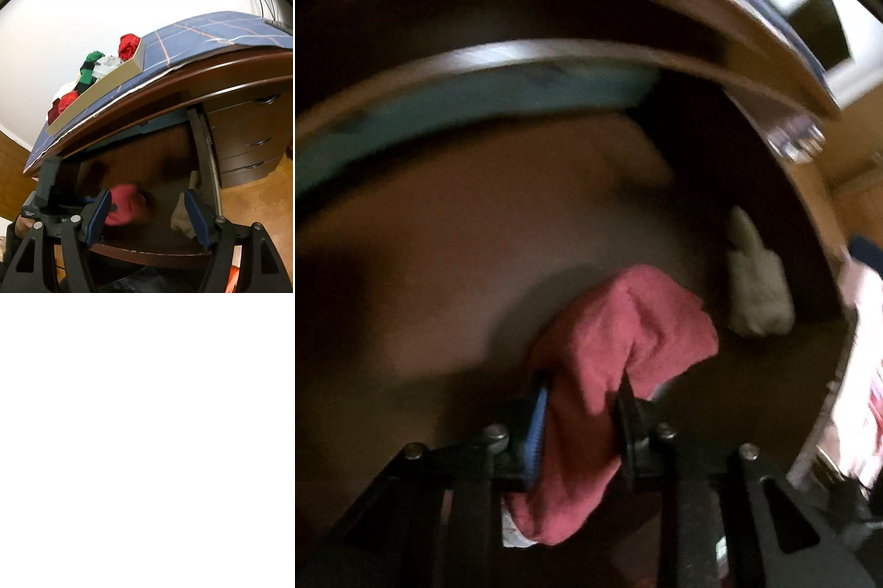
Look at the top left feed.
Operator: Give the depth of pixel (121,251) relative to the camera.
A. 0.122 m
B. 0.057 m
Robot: A
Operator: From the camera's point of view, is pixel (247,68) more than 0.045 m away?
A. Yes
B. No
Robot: A
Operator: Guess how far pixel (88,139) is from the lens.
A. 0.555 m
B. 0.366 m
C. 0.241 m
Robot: C
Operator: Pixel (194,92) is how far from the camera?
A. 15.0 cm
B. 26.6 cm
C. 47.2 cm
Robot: A
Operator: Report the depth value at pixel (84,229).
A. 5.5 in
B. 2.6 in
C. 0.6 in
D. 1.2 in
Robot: B
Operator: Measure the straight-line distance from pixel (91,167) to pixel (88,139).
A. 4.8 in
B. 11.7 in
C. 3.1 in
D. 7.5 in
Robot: D
